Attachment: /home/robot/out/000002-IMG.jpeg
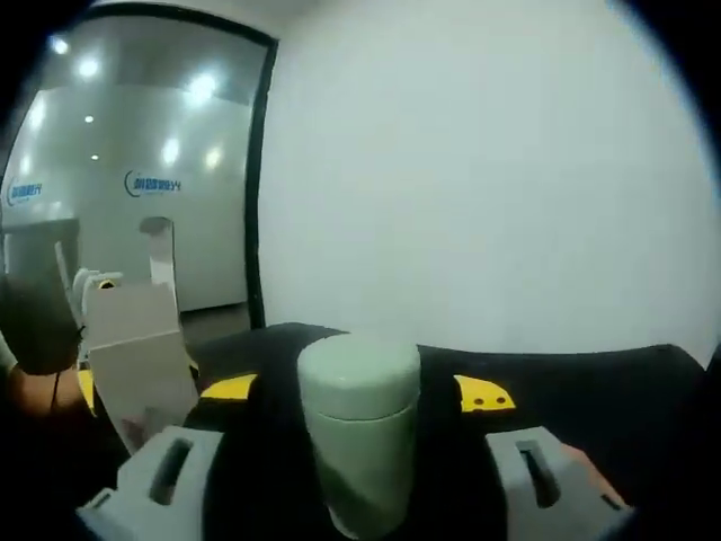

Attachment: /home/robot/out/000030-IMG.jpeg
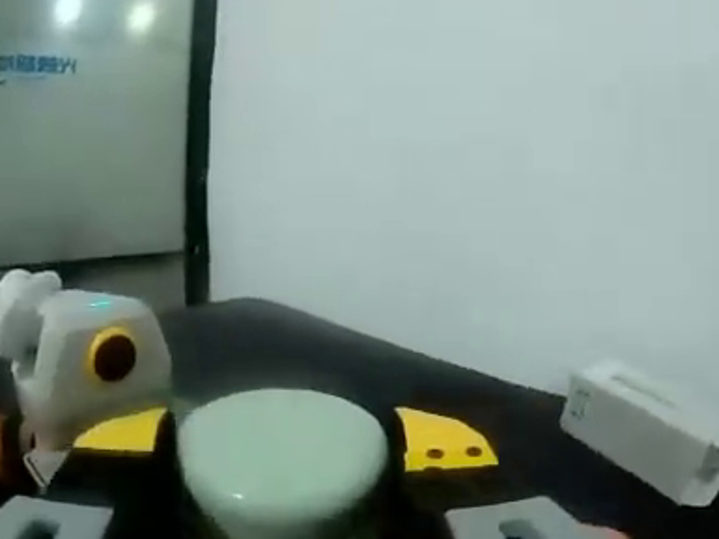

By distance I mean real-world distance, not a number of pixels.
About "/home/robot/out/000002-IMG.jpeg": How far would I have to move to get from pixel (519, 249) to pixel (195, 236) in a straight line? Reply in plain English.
The distance is about 992 millimetres.

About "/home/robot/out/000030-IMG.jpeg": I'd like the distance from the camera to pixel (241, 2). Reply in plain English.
Somewhere near 736 millimetres.

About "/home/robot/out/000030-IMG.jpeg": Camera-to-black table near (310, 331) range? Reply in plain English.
Roughly 639 millimetres.

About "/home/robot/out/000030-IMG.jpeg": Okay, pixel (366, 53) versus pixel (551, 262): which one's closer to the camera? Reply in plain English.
Pixel (551, 262) is in front.

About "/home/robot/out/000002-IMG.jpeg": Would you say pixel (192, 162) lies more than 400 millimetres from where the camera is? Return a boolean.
true

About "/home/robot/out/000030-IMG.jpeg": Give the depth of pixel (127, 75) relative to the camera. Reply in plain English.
The camera is 716 millimetres from pixel (127, 75).

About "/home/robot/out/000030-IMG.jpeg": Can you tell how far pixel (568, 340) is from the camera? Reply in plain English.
Pixel (568, 340) sits about 427 millimetres away.

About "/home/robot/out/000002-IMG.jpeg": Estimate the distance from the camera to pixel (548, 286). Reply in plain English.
Pixel (548, 286) sits about 355 millimetres away.

